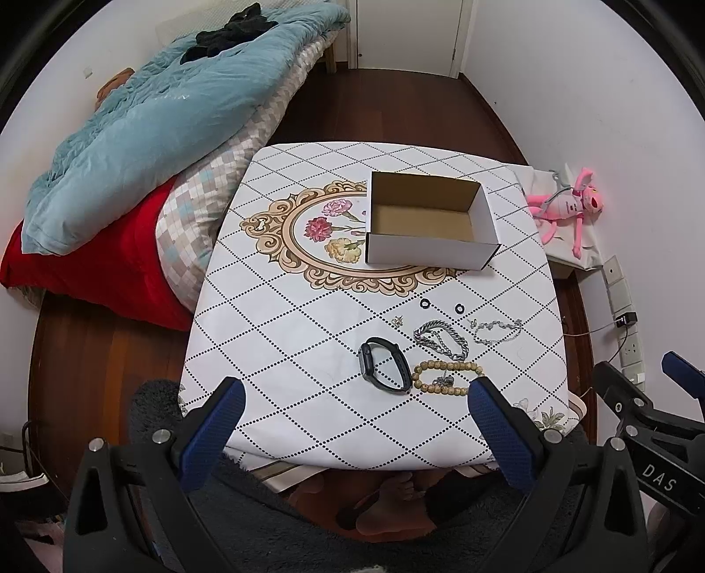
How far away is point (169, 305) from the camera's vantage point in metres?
0.477

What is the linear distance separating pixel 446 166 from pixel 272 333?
439 millimetres

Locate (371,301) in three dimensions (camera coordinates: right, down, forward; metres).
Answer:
(0.021, 0.003, 0.355)

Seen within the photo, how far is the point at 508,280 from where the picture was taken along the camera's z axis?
0.366m

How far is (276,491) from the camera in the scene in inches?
11.01

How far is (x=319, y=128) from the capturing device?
120.7 centimetres

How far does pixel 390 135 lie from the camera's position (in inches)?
46.47

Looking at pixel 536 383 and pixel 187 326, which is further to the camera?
pixel 187 326

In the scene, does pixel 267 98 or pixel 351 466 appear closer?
pixel 351 466

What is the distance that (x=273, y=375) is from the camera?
0.316 meters

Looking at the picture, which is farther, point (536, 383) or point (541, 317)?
point (541, 317)

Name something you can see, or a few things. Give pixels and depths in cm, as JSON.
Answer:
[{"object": "empty white cardboard box", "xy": [429, 258], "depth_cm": 35.2}, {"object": "counter", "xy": [308, 352], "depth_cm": 32.8}]

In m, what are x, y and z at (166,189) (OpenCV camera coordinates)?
(-0.358, -0.208, 0.389)

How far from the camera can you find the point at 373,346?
33.2 cm

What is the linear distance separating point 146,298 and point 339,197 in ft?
1.567

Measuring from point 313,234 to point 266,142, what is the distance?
39.1 centimetres

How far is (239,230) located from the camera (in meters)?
0.403

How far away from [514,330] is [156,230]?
59.9 centimetres
